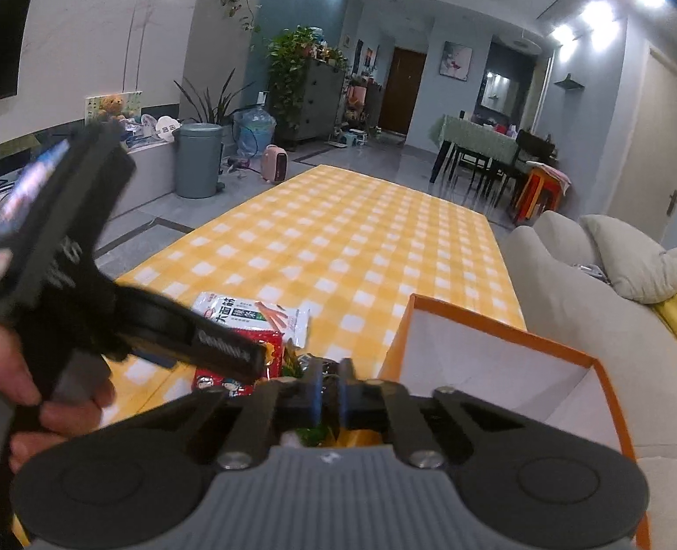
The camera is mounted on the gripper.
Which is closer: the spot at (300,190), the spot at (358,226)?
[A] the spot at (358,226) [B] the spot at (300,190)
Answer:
A
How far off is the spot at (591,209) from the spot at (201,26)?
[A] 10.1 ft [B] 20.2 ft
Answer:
A
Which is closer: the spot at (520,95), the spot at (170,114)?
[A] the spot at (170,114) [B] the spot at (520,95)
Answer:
A
